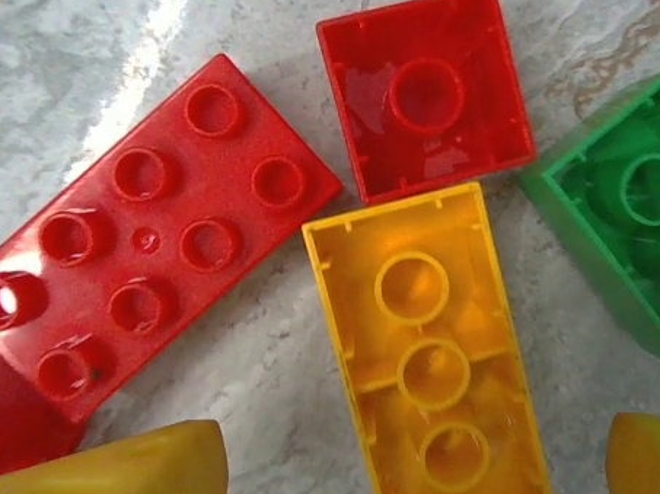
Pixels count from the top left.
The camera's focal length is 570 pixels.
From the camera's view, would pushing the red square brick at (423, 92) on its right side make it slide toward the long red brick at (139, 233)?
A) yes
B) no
A
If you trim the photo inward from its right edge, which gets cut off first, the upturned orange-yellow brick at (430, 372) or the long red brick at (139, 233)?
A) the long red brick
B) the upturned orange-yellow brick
B
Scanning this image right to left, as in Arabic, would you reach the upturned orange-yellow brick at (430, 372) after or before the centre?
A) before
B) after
A
